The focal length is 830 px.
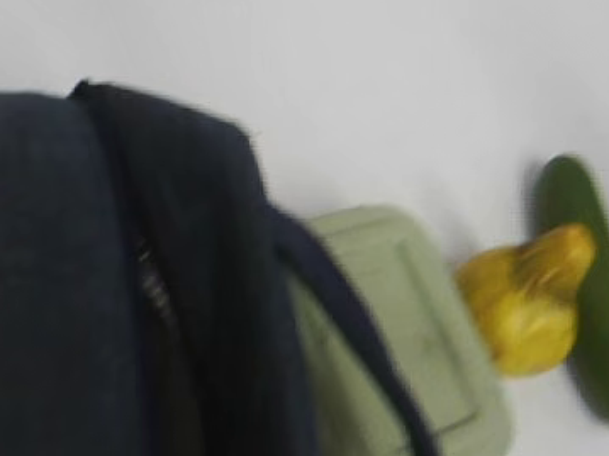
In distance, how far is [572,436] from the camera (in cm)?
44.9

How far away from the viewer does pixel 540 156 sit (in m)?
0.529

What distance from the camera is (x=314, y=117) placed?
0.494 metres

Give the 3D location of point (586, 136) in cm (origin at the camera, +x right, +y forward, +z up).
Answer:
(18.3, 54.1, 5.9)

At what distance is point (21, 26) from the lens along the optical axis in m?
0.457

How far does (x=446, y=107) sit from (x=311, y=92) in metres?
0.089

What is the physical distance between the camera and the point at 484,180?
512mm

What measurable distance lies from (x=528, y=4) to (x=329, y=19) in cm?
14.4

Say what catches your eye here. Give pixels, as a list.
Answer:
- lunch bag [87, 417]

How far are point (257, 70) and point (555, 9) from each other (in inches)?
8.65

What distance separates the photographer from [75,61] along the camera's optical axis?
1.503ft

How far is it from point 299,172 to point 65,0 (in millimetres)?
161

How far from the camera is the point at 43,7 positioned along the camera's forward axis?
464 millimetres

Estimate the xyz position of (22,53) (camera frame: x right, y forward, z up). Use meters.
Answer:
(-0.151, 0.451, 0.094)

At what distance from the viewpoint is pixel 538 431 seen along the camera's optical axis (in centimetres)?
44.4
